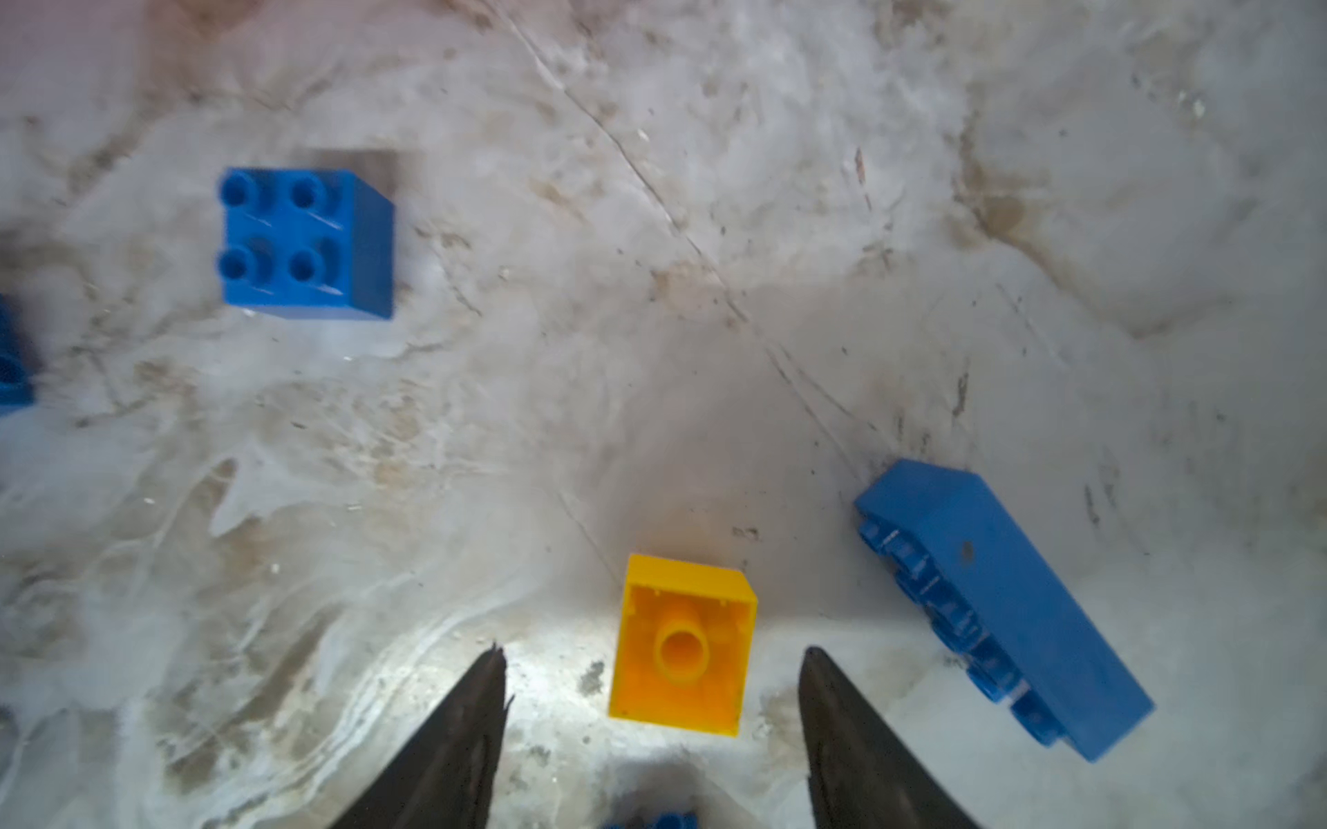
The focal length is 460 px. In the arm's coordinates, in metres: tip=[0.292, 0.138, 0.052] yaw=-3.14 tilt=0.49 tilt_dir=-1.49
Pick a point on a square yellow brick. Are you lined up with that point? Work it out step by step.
Square yellow brick: at (688, 606)
Spot straight below the gripper: (651, 633)
Gap right in the image ≈ 0.009 m
Gap up in the image ≈ 0.006 m
Image right, in the arm's axes = (cos(yaw), sin(yaw)) = (cos(-3.14), sin(-3.14)) = (-1.000, -0.002)
Image up, in the arm's axes = (-sin(yaw), cos(yaw)) = (0.002, -1.000)
Move = gap right · image right + gap up · image up = 0.009 · (-1.000, -0.002) + 0.006 · (0.002, -1.000) = (-0.009, -0.006) m
Target = tip + move = (0.292, 0.138) + (-0.009, -0.006) = (0.283, 0.132) m
Length of the move = √((-0.009)² + (-0.006)²) = 0.011 m
Lined up (within 0.02 m)? 0.011 < 0.02, so yes
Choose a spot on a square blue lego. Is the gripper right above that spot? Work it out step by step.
Square blue lego: at (306, 254)
Spot straight below the gripper: (651, 633)
Gap right in the image ≈ -0.082 m
Gap up in the image ≈ 0.085 m
Image right, in the arm's axes = (cos(yaw), sin(yaw)) = (cos(-3.14), sin(-3.14)) = (-1.000, -0.002)
Image up, in the arm's axes = (-sin(yaw), cos(yaw)) = (0.002, -1.000)
Move = gap right · image right + gap up · image up = -0.082 · (-1.000, -0.002) + 0.085 · (0.002, -1.000) = (0.082, -0.085) m
Target = tip + move = (0.292, 0.138) + (0.082, -0.085) = (0.374, 0.053) m
Length of the move = √(0.082² + (-0.085)²) = 0.118 m
Lined up (within 0.02 m)? 0.118 ≥ 0.02, so no
